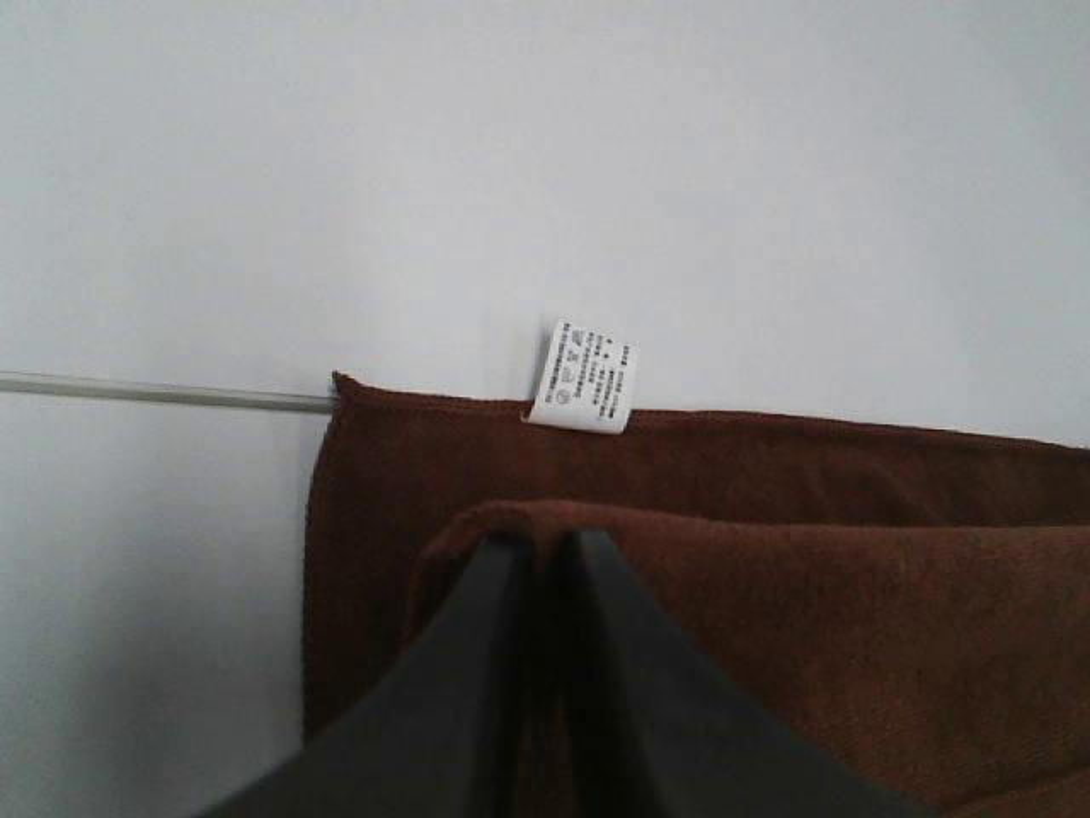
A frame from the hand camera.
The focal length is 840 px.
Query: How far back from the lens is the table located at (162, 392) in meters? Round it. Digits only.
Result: 0.19
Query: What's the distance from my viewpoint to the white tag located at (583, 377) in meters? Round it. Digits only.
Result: 0.22
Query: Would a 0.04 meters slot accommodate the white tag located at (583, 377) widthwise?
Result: Yes.
